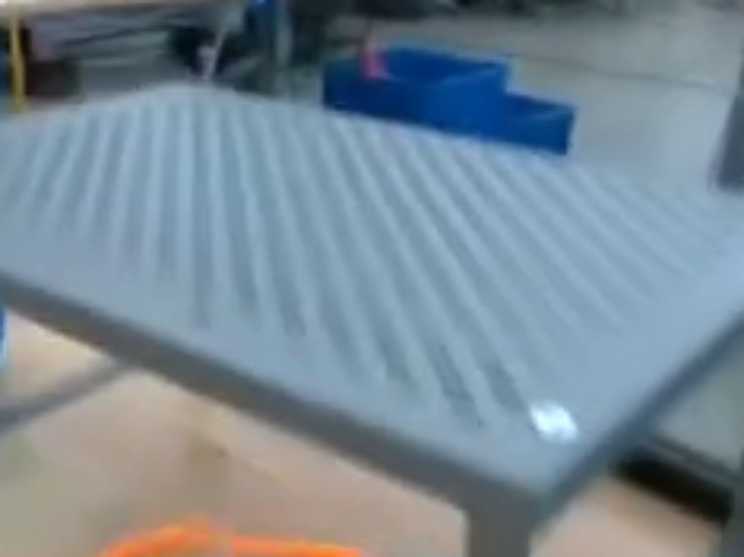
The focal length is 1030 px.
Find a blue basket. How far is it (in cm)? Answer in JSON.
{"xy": [435, 90], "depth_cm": 314.0}
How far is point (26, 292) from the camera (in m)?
0.29
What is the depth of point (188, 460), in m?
0.46
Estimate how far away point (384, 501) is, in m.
0.43
